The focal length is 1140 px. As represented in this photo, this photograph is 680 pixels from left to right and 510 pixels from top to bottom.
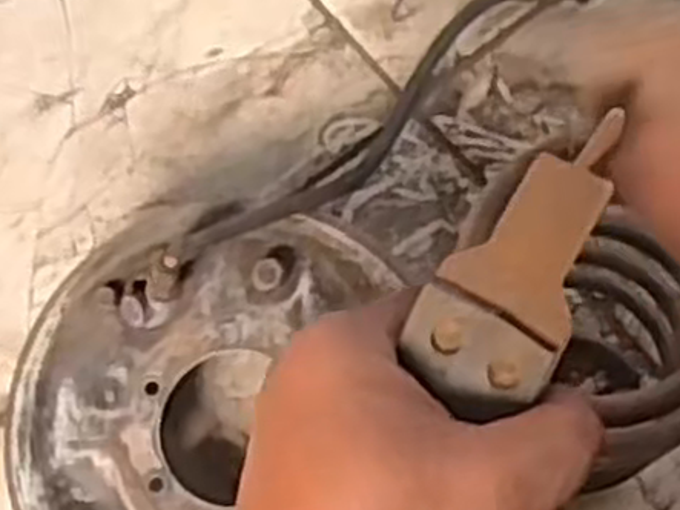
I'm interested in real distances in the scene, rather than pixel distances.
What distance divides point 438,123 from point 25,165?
283mm

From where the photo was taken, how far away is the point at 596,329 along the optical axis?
0.734m

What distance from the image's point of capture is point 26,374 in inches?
28.30

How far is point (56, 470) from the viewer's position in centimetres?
71.5

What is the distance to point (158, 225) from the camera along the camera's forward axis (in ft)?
2.376

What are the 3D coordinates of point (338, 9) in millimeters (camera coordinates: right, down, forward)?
(2, -175, 827)

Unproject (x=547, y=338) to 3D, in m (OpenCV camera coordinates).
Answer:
(0.051, 0.021, 0.276)

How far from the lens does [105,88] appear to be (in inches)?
32.76

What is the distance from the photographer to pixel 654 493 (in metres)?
0.693

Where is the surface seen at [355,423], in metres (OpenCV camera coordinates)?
(0.005, 0.041, 0.277)

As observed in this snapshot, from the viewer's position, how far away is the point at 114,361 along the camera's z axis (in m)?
0.716

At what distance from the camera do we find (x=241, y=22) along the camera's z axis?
0.835 meters

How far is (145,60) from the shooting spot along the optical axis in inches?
32.89
